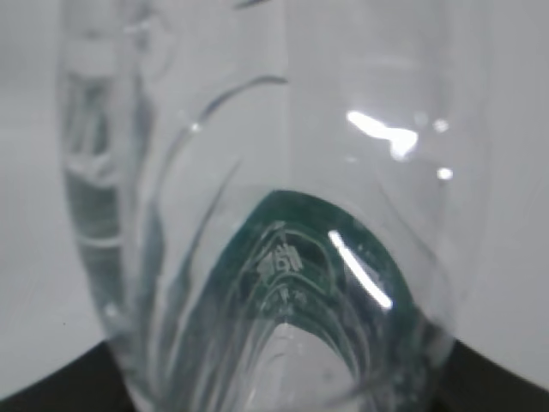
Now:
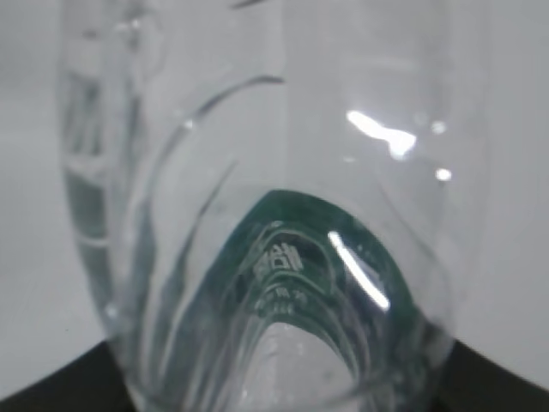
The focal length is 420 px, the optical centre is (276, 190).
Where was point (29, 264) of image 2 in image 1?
[25, 264]
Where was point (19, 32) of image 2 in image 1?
[11, 31]
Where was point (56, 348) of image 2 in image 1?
[53, 347]
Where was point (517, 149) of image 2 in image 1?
[510, 143]
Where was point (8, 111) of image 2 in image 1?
[1, 110]
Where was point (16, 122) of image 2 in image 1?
[10, 121]
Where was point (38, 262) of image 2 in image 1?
[34, 261]
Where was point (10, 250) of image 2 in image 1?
[6, 250]
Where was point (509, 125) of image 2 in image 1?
[503, 120]
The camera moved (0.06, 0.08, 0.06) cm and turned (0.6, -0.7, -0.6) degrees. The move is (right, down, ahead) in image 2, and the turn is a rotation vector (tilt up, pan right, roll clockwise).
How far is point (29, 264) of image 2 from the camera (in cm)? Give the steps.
Match in image 1: (25, 264)
Lens distortion: small
Corrected for the turn = (25, 264) rotated by (-0.6, 0.7, 0.6) degrees = (31, 265)
Shift in x = 31 - 29 = 2 px, too small to triangulate
Depth ~ 21.2 cm
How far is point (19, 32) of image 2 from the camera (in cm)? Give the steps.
Match in image 1: (11, 31)
Lens distortion: small
Corrected for the turn = (11, 31) rotated by (-0.6, 0.7, 0.6) degrees = (21, 34)
Shift in x = 21 - 19 = 2 px, too small to triangulate
Depth ~ 18.7 cm
